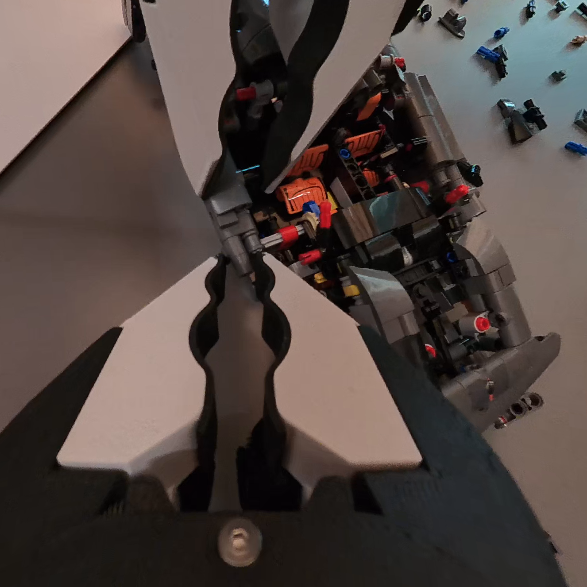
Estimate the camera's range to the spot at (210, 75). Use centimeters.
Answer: Approximately 9.4 cm
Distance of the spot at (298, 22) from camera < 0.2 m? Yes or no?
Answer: Yes
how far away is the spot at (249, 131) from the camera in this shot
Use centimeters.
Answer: Approximately 15.7 cm
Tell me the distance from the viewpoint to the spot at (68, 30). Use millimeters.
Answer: Approximately 176 mm
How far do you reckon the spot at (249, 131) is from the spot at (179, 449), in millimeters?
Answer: Approximately 136 mm
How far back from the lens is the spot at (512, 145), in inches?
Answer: Approximately 10.8 in
